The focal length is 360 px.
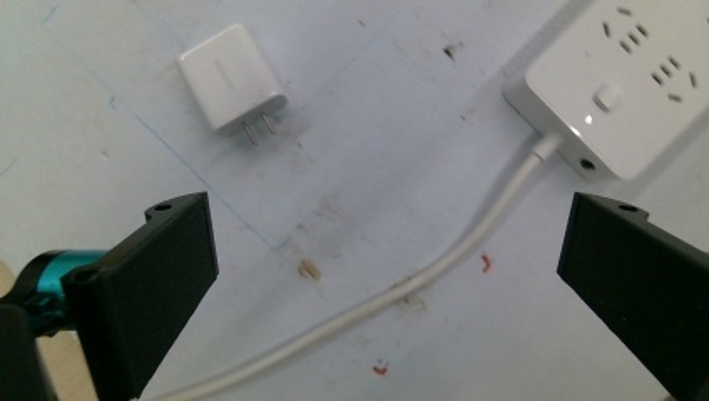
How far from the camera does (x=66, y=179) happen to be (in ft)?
0.77

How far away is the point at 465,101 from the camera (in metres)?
0.23

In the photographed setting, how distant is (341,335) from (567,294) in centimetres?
14.8

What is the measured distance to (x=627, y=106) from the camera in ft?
0.67

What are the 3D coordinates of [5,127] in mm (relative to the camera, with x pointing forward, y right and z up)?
(233, -225, 47)

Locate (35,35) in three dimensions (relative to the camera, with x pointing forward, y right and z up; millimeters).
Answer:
(232, -205, 106)

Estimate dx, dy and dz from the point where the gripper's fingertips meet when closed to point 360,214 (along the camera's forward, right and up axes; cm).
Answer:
(11.9, -0.6, -0.2)

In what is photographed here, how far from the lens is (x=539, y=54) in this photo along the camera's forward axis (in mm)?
208

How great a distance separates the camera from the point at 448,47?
23.1 centimetres

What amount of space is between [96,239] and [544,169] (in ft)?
0.96

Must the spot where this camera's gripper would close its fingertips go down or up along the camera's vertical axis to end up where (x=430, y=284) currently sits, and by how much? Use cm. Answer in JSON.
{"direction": "down", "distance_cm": 4.7}

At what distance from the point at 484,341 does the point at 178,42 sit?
276 millimetres

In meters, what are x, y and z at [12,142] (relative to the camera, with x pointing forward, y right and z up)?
(0.233, -0.221, 0.037)

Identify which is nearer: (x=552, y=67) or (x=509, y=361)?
(x=552, y=67)

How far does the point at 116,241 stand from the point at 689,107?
1.161 ft

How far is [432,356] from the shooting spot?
0.23 m

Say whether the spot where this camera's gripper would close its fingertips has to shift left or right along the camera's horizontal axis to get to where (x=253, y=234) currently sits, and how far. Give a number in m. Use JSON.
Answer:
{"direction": "left", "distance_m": 0.075}

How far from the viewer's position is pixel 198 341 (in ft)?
0.77

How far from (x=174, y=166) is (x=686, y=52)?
0.31 meters

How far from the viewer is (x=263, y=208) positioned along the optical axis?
9.17 inches

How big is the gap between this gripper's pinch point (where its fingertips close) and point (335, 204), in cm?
12.1

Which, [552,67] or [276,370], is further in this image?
[276,370]

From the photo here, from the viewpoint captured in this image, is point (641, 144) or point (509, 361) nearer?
point (641, 144)

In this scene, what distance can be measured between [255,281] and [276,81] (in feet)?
0.42

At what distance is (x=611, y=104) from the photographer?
0.664 ft
